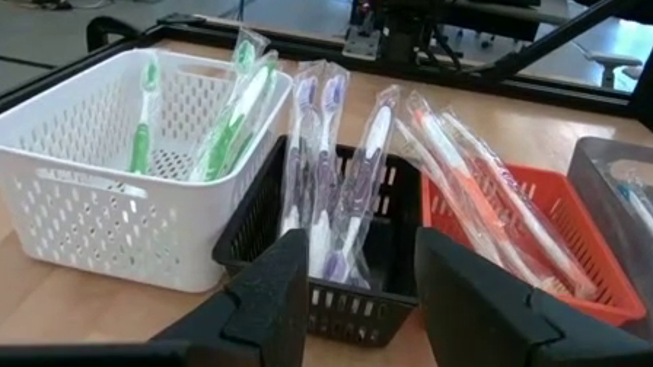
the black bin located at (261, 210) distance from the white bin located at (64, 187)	11.4 centimeters.
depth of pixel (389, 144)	35.0 centimeters.
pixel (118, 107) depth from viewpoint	37.6 centimeters.
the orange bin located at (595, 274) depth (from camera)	28.3 centimeters.
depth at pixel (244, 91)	35.1 centimeters.
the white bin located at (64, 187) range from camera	24.0 centimeters.
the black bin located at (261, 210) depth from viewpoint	30.4 centimeters.
